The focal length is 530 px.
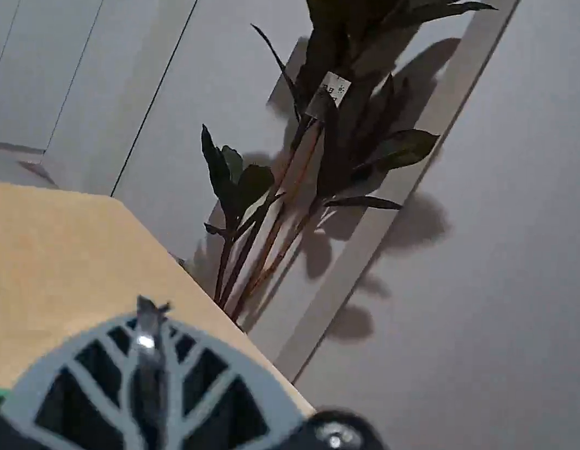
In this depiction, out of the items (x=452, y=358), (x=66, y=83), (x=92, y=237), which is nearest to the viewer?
(x=92, y=237)

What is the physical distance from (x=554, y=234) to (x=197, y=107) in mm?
1391

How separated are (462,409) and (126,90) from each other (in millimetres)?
1769

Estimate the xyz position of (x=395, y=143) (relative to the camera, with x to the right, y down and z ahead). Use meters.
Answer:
(0.276, -0.203, 1.419)

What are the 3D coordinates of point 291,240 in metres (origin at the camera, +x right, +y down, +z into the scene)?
(0.012, 0.049, 1.579)

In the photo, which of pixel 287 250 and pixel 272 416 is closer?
pixel 272 416

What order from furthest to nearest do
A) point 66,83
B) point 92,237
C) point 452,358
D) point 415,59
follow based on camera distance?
point 66,83, point 452,358, point 415,59, point 92,237

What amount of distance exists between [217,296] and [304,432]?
1.601 metres

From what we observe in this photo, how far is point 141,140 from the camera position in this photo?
7.956 feet

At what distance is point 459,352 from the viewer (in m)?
1.552

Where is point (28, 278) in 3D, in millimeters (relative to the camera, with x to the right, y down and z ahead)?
(-227, 53, 442)

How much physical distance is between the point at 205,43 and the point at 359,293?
48.05 inches

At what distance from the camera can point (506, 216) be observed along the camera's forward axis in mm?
1510

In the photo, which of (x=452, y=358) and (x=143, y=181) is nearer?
(x=452, y=358)

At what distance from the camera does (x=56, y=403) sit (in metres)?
0.082

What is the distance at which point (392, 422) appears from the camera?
5.392ft

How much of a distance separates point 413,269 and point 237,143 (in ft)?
2.639

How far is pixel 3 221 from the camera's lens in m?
0.499

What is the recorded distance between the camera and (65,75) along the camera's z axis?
2.420 metres

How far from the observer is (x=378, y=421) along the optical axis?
166.7cm

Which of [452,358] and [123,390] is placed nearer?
[123,390]

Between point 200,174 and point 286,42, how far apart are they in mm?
626

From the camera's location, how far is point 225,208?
1.518 metres
